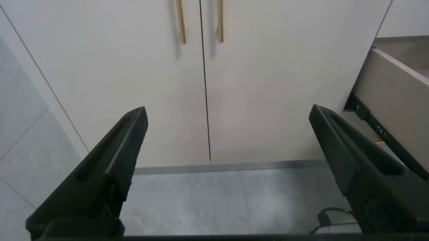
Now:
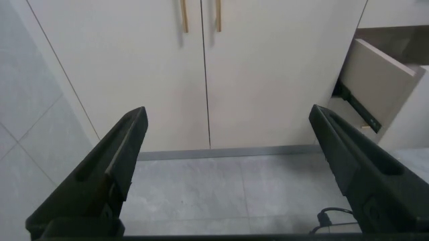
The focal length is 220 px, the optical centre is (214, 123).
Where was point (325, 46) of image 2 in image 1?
[339, 57]
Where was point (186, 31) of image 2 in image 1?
[183, 41]
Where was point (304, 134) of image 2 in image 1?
[312, 147]
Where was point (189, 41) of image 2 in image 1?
[187, 52]
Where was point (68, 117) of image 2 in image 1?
[54, 134]
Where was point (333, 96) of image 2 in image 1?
[346, 109]
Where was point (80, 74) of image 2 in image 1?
[66, 87]
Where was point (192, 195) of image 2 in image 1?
[191, 214]
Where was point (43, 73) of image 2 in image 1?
[23, 88]
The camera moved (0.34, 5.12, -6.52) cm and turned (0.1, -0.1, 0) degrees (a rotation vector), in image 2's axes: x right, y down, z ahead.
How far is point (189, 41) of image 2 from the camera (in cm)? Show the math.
In image 1: (187, 52)
Lens distortion: small
With the camera's turn undone = (187, 52) rotated by (-0.1, 0.1, 0) degrees = (187, 52)
Disparity in y = 52 - 41 = 11 px
Pixels from centre = 52 - 123 = -71 px
Depth = (focal length · move down - pixels from centre · move ahead) / disparity = (220 · 5.12 - (-71) · (-6.52)) / 11 = (1126.4 - 462.92) / 11 = 663.48 / 11 = 60.3 cm
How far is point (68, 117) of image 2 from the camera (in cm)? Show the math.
In image 1: (54, 134)
Lens distortion: small
With the camera's turn undone = (54, 134) rotated by (-0.1, 0.1, 0) degrees = (55, 134)
Disparity in y = 134 - 117 = 17 px
Pixels from centre = 134 - 123 = 11 px
Depth = (focal length · move down - pixels from centre · move ahead) / disparity = (220 · 5.12 - 11 · (-6.52)) / 17 = (1126.4 - (-71.72)) / 17 = 1198.12 / 17 = 70.5 cm
